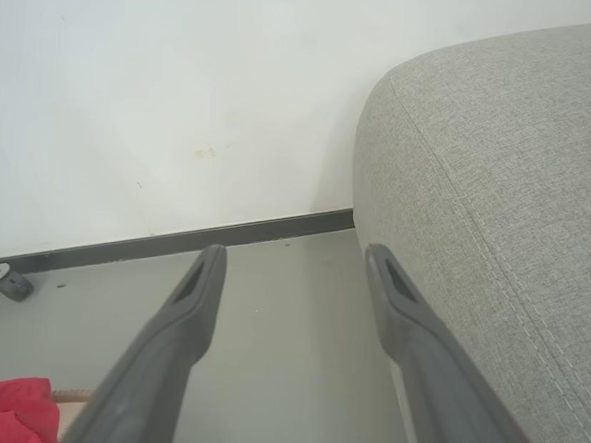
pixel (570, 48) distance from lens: 31 cm
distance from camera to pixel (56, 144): 55 cm
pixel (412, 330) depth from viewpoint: 7 cm
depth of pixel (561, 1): 43 cm
